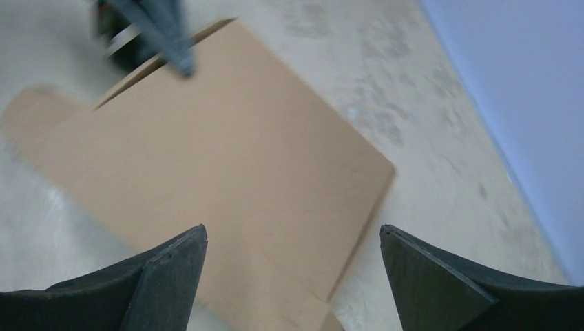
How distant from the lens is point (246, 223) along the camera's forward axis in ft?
0.86

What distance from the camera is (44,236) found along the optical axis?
28.4 cm

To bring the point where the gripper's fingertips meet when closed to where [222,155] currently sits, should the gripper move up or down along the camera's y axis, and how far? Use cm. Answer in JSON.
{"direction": "up", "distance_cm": 3.9}

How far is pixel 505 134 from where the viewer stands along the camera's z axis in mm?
515

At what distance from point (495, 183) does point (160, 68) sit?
511 mm

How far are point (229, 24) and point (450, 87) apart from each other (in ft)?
1.34

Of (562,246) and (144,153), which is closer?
(144,153)

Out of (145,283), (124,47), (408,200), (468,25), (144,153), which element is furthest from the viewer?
(468,25)

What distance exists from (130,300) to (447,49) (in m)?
0.65

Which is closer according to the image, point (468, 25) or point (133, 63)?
point (133, 63)

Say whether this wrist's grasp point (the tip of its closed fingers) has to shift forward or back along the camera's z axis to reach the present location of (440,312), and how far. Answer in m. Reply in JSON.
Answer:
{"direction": "back", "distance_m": 0.061}

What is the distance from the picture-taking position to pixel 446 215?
1.426 ft

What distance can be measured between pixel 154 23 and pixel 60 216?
209 millimetres

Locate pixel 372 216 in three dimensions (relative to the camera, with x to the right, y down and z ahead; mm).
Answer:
(79, 50, 315)

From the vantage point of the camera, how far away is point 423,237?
1.345 ft

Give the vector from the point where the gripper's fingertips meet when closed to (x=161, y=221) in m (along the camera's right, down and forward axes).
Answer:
(-0.105, 0.014, 0.086)

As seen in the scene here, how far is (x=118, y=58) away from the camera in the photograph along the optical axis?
30.6 cm

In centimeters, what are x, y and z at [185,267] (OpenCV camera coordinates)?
(-4.5, 3.9, 11.9)

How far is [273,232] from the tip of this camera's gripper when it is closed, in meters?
0.13

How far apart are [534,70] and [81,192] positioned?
60.5 cm

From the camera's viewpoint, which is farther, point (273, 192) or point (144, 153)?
point (273, 192)

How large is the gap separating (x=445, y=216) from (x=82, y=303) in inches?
17.94

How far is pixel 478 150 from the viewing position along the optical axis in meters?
0.50

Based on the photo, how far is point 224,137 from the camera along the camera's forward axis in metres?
0.28

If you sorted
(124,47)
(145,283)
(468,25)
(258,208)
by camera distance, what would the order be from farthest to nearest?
(468,25)
(124,47)
(258,208)
(145,283)

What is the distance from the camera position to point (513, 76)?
19.23 inches

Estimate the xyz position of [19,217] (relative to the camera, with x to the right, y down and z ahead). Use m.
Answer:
(-0.266, 0.046, 0.283)
